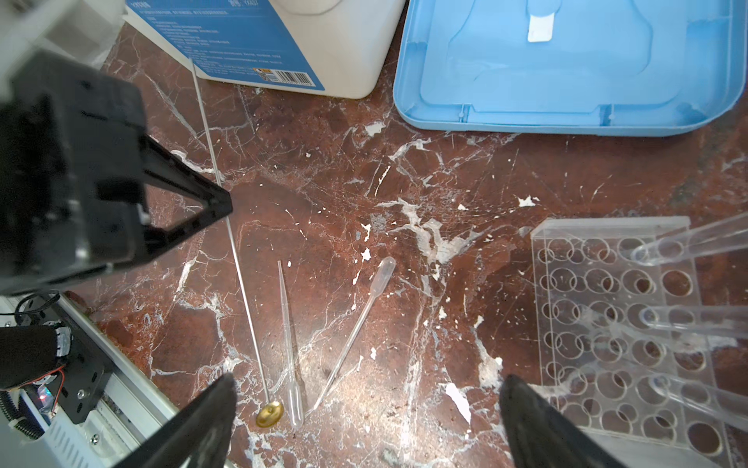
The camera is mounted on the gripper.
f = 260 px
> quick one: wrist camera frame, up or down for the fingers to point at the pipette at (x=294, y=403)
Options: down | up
down
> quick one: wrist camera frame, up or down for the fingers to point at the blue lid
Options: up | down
up
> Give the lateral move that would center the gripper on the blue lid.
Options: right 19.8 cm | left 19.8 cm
right 19.8 cm
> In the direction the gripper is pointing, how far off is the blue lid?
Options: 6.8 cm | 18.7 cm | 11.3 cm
18.7 cm
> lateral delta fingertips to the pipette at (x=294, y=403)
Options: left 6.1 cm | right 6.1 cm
left 6.1 cm
